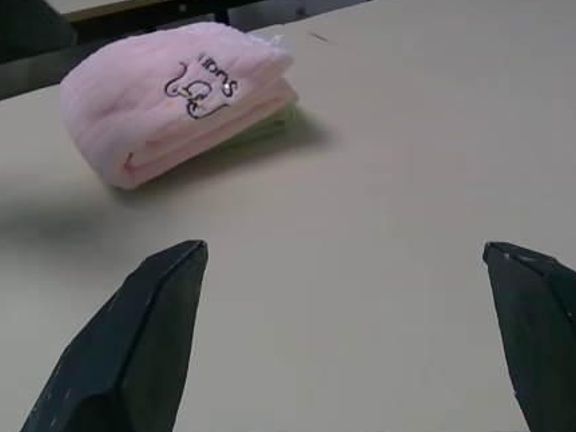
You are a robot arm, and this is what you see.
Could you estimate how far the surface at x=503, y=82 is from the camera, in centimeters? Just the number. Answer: 55.0
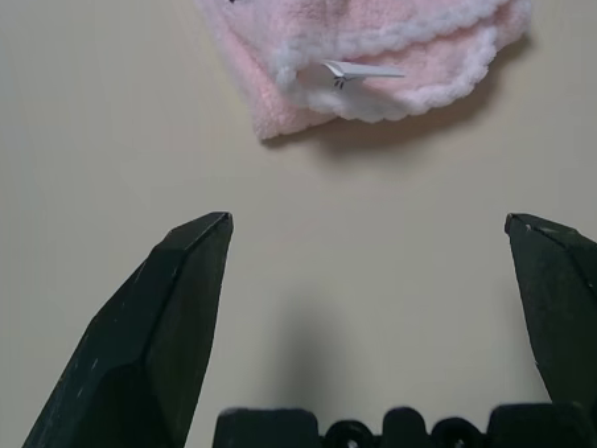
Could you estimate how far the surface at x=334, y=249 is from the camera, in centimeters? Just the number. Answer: 17.4
